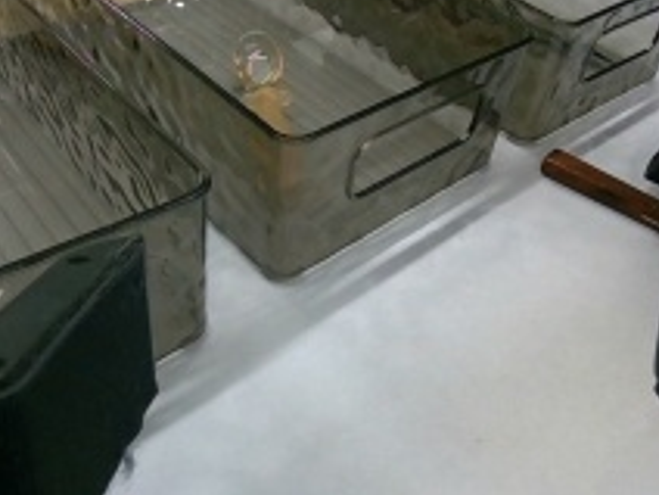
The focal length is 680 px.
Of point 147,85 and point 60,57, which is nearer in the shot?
point 60,57

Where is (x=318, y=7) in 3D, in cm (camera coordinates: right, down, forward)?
(-0.7, -15.3, 42.6)

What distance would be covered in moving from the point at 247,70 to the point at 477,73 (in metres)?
0.163

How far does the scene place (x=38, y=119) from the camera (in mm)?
340

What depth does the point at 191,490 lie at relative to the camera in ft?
0.733

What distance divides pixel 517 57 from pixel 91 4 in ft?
0.643

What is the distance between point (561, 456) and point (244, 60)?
0.937 feet

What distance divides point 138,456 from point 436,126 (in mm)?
238

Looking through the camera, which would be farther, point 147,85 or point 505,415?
point 147,85

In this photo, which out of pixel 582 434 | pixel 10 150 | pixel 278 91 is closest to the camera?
pixel 582 434

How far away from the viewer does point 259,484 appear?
0.745ft

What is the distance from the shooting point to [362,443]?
241mm

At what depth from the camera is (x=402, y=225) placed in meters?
0.322

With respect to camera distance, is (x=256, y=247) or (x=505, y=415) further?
(x=256, y=247)

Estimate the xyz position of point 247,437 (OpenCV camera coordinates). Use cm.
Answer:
(-2.8, 6.6, 23.9)

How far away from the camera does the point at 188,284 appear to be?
238 millimetres

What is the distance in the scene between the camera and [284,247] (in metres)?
0.274

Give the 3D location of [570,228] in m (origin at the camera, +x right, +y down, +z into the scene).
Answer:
(0.121, -0.009, 0.332)

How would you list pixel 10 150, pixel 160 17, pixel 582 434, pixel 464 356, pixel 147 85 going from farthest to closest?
1. pixel 160 17
2. pixel 10 150
3. pixel 147 85
4. pixel 464 356
5. pixel 582 434

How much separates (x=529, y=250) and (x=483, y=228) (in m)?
0.024

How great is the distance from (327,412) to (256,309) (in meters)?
0.055

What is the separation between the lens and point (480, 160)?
35.0cm

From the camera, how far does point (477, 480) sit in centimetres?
23.4
